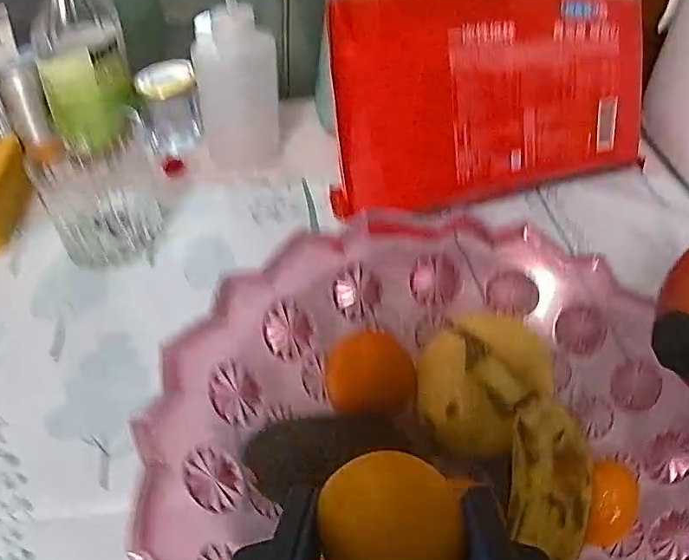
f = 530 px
Checking the spot at <338, 357> against the orange near <390, 524>, the farther from the camera turns out to be the spot at <338, 357>.
The estimated depth of the spot at <200, 189> from the camera is 403 mm.
The camera sees the spot at <477, 144> at a depth of 346 mm.
The spot at <79, 335> is at a depth of 310 mm.
